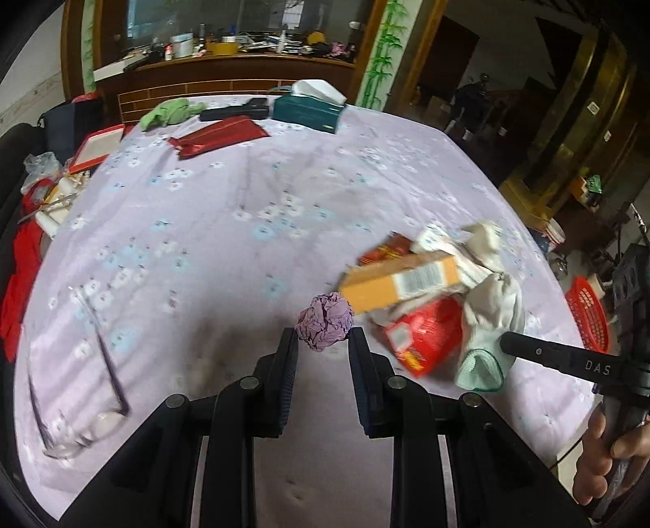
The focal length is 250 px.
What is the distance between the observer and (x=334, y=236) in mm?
292

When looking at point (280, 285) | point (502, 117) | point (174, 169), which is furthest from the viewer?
point (502, 117)

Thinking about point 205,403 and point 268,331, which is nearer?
point 205,403

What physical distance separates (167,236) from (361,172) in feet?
1.011

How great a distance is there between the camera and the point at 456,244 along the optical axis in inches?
10.15

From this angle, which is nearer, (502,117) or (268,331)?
(268,331)

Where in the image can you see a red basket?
[589,321]

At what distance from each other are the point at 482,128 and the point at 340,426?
374.0cm

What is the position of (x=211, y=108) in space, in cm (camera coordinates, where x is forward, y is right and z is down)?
(45.7, -26.7, -38.4)

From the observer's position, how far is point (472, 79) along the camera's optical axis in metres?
3.007

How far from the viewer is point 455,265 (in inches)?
7.48

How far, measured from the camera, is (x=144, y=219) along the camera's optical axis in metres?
0.249

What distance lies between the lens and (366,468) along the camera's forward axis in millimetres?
155

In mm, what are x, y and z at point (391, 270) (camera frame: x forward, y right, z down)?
(211, 58, 0)

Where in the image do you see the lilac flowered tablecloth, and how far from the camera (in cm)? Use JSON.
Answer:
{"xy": [228, 252], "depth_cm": 24.8}

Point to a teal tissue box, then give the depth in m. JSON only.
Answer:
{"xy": [307, 112], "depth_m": 0.432}

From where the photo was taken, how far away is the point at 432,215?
14.38 inches

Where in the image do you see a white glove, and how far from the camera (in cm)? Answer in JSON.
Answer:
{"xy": [494, 309], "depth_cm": 16.1}

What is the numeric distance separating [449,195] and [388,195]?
15.5cm

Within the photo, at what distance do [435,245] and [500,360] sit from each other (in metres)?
0.137

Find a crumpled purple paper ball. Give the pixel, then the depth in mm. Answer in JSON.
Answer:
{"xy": [325, 327], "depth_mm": 116}

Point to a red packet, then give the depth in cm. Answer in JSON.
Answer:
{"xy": [431, 341], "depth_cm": 21.1}

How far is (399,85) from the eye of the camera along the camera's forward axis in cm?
94.1
